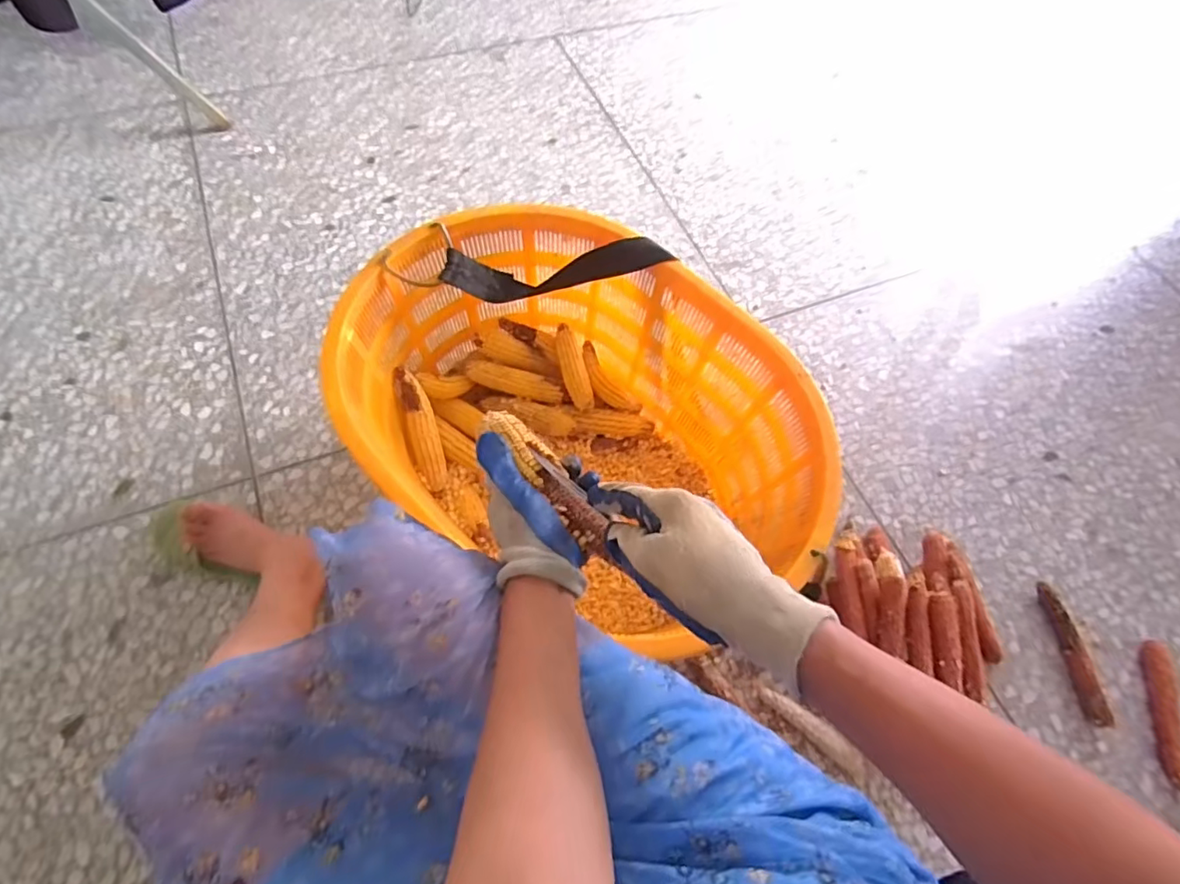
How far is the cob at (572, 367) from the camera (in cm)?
95.8
